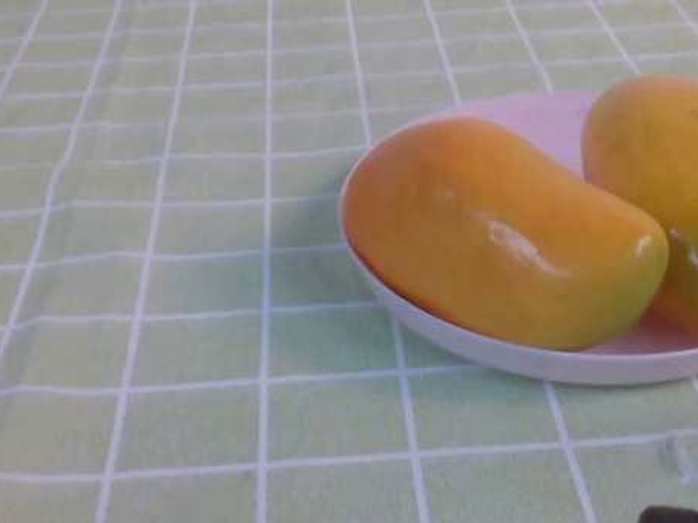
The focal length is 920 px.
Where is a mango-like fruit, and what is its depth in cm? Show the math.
Position in the image: (479, 229)
Opposite edges: (448, 321), (550, 157)
Span in the image = √((550 − 448)² + (321 − 157)²) = 193 px
Physical span ≈ 6.3 cm
Depth = focal length × physical span ÷ span in the image = 920 × 6.3 ÷ 193 = 30.0 cm
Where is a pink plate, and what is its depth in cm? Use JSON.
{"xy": [657, 351], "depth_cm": 31.4}
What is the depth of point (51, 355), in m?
0.339
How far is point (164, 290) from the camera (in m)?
0.365
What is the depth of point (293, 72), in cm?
51.1
